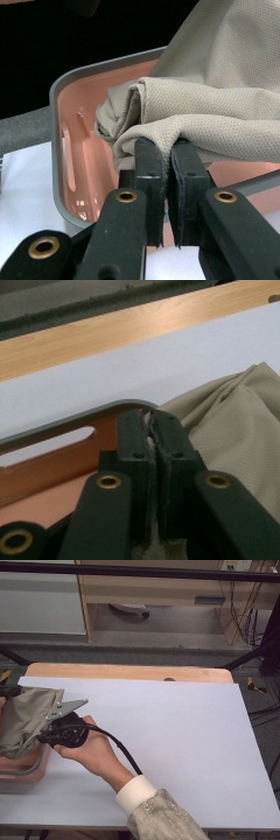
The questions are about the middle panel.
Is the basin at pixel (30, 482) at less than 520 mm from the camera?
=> Yes.
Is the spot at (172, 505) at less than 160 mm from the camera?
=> Yes.
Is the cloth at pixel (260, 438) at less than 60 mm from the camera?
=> No.
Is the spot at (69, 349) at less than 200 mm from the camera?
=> No.
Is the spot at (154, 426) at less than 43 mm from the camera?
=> No.
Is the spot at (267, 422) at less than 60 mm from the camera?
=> No.
